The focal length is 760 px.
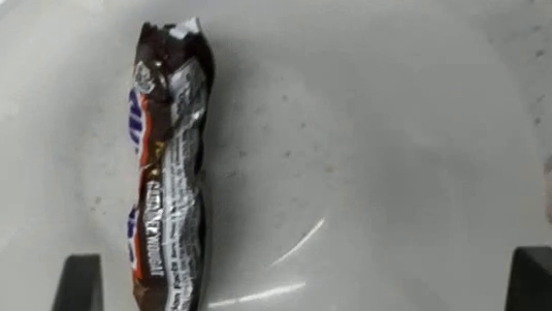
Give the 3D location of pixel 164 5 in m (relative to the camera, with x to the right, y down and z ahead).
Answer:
(-0.041, -0.055, 0.280)

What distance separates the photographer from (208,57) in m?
0.281

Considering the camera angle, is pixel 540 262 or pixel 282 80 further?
pixel 282 80

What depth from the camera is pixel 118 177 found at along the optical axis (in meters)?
0.305

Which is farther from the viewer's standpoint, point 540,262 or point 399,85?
point 399,85

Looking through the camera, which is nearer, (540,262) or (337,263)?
(540,262)

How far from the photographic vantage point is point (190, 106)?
28.1 centimetres

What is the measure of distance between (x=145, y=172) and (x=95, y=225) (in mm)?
40

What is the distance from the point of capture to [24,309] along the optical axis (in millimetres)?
282

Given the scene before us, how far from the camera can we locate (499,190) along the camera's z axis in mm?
322

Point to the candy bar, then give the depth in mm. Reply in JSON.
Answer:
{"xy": [171, 184], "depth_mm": 287}

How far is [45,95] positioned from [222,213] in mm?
89

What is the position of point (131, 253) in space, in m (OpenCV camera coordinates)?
(-0.058, 0.040, 0.300)

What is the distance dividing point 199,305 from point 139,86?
0.092 meters

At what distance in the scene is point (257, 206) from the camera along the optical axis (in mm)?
318

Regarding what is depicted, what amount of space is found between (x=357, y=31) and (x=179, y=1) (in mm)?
68

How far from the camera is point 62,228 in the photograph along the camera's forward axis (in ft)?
0.974

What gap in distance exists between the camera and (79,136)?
295 mm
